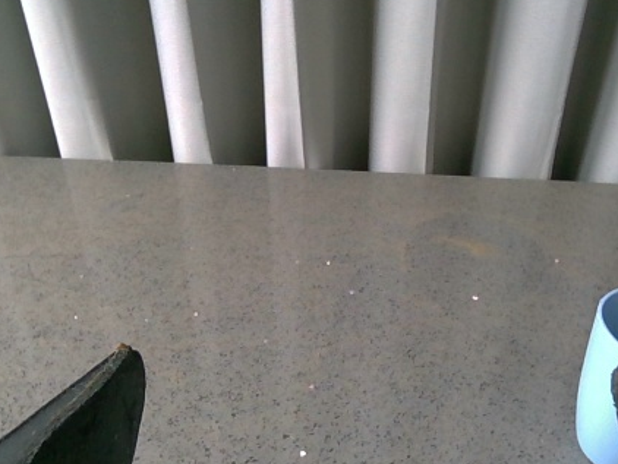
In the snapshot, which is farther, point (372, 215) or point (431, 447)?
point (372, 215)

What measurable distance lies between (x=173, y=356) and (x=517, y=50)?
49.0 cm

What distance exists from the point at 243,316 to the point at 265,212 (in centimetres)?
18.7

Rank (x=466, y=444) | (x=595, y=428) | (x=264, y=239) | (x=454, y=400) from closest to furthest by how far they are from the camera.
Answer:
1. (x=595, y=428)
2. (x=466, y=444)
3. (x=454, y=400)
4. (x=264, y=239)

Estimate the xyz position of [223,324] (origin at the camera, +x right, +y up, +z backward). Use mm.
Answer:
(-71, -77, -487)

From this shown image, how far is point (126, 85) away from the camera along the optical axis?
72.9 centimetres

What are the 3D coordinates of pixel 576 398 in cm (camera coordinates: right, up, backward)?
(19.3, -12.0, -41.3)

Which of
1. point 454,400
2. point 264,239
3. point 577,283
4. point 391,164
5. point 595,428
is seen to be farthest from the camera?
point 391,164

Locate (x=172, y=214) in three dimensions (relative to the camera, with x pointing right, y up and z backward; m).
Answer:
(-0.152, 0.019, -0.653)

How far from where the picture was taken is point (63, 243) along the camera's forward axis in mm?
600

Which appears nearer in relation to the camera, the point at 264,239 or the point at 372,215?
the point at 264,239

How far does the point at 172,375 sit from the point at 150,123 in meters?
0.432

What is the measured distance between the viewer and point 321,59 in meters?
0.657

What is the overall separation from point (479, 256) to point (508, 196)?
150 mm

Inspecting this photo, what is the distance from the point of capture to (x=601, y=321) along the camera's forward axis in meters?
0.328

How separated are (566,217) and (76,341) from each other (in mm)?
517

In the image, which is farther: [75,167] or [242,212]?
[75,167]

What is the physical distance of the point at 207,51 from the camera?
0.669 meters

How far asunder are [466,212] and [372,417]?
0.327 meters

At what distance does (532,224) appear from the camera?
63.3 centimetres

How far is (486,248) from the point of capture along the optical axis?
59.0 centimetres

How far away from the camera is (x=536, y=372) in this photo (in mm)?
436

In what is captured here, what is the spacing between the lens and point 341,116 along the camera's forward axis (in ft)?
2.356
